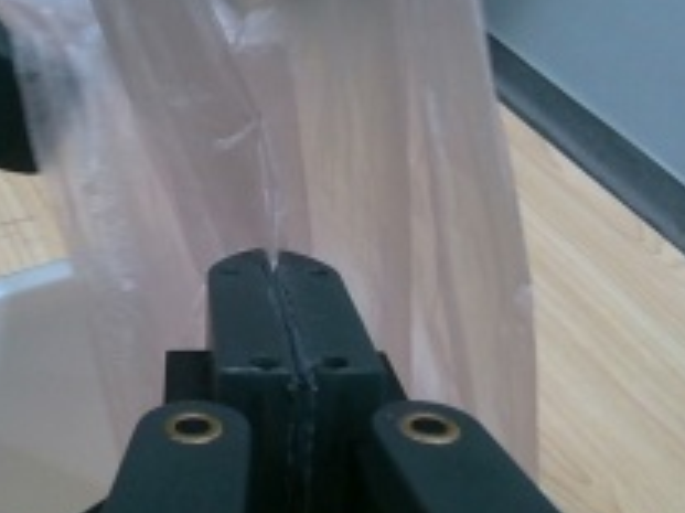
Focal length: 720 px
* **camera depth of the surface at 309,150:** 5.4 in
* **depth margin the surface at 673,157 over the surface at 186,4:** 58.1 in
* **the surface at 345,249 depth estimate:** 5.5 in
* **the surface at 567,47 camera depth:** 66.5 in
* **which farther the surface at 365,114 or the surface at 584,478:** the surface at 584,478
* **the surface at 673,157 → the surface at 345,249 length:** 63.4 in
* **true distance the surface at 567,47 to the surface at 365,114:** 66.0 in
